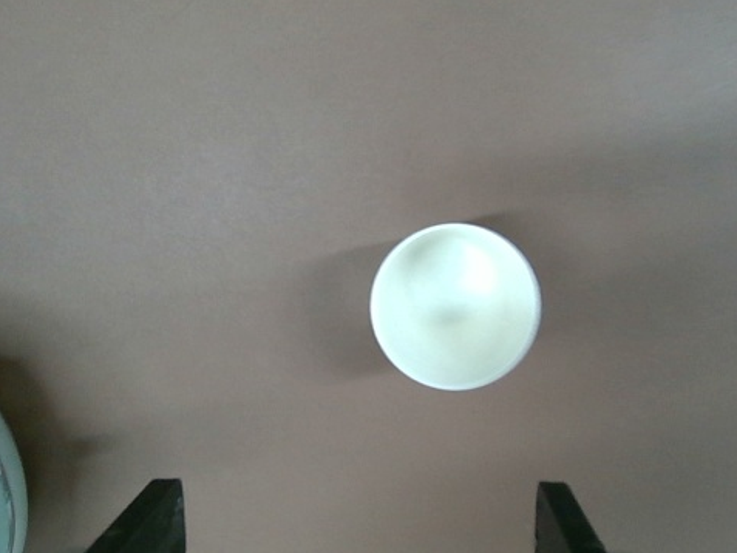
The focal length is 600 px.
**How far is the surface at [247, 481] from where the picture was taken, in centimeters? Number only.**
38.1

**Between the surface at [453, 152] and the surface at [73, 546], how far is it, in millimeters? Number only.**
350

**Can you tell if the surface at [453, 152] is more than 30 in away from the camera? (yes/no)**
no

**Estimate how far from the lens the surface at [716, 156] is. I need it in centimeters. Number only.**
33.5

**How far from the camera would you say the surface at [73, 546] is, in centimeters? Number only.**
39.4

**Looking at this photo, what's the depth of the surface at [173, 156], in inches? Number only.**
13.9

